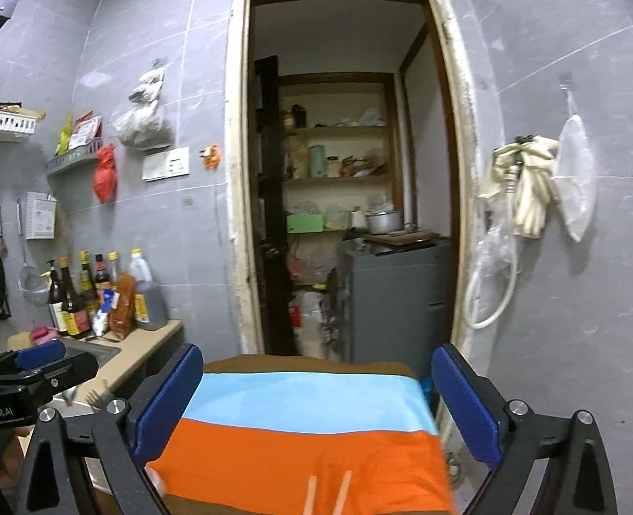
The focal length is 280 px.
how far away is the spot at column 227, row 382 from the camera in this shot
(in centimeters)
49.7 cm, roughly.
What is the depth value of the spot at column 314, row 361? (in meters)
That's 0.572 m.
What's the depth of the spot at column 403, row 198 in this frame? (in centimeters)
It's roughly 192.9 cm from the lens.
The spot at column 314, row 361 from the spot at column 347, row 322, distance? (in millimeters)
I'd say 865 mm.
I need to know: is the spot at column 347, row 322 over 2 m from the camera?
no
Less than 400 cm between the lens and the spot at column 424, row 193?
yes
